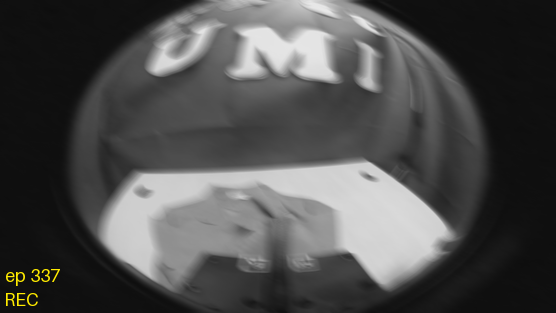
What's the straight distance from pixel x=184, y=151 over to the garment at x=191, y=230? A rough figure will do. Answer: 39cm
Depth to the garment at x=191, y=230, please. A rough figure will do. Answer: 26cm
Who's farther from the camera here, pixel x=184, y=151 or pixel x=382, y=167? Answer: pixel x=382, y=167
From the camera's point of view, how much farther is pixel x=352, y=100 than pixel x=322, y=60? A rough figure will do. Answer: 10cm
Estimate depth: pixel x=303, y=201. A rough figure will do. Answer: 39cm
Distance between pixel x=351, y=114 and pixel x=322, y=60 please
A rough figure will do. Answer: 29cm
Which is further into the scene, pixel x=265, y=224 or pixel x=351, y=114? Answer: pixel x=351, y=114
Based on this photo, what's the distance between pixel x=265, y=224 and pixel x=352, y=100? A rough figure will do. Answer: 61cm
